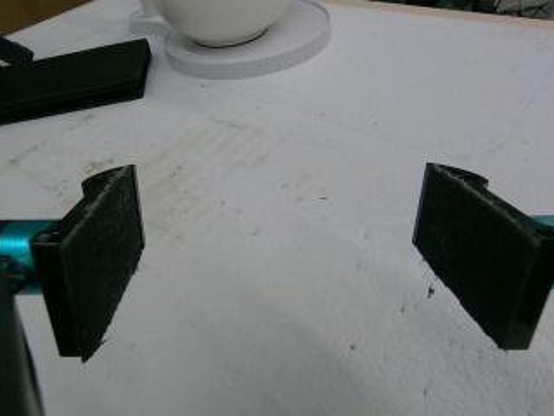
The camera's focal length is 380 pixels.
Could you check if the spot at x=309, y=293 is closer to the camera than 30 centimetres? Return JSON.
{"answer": true}

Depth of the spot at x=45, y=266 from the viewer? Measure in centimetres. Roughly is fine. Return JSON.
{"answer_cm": 7}

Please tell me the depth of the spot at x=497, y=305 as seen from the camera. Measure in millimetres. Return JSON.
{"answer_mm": 81}

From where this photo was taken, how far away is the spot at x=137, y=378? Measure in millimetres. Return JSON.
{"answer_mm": 150}

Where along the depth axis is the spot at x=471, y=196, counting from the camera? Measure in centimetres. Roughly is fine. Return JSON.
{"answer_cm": 9}

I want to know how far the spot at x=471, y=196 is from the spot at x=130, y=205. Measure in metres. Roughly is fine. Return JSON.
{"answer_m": 0.09}

